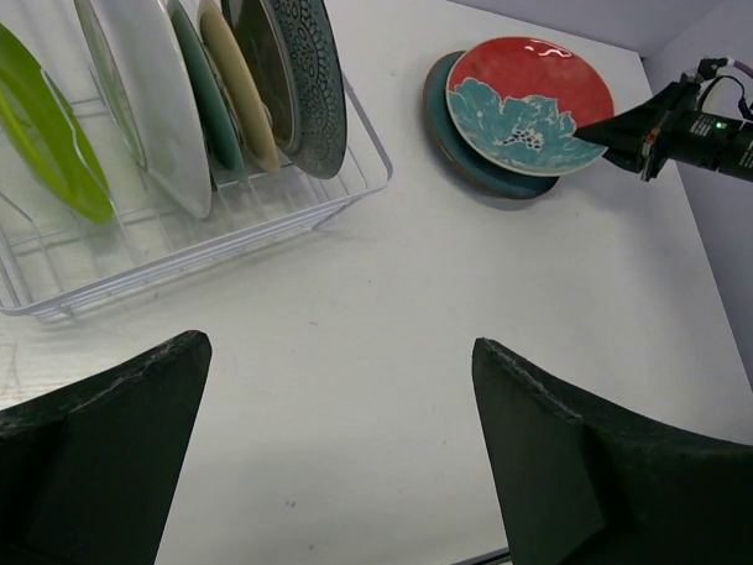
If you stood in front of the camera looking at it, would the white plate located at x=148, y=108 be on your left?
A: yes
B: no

B

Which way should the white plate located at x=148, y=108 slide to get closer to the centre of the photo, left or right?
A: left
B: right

B

